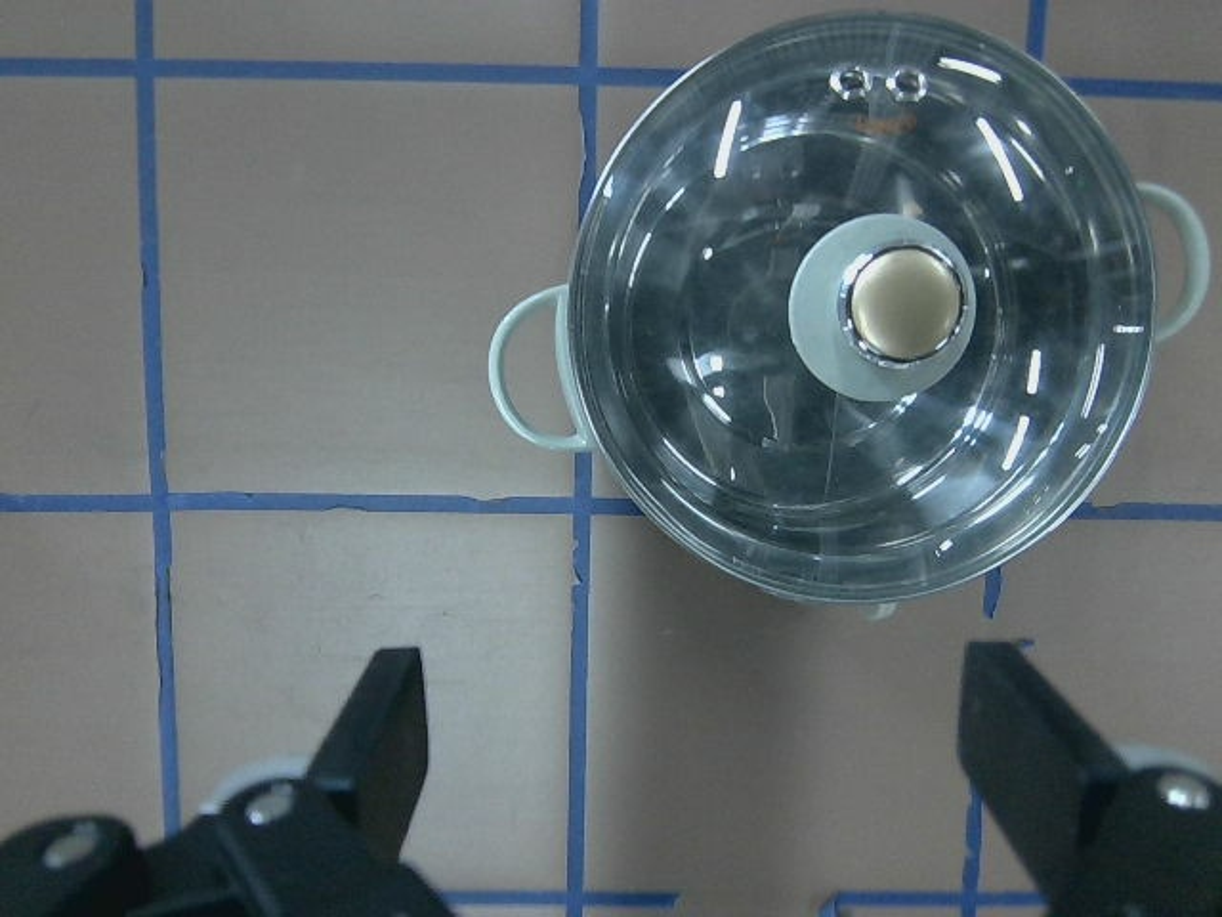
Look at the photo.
[INFO] the pot near <860, 329> real width: 238mm.
[INFO] sensor-to-pot near <860, 329> distance: 303mm.
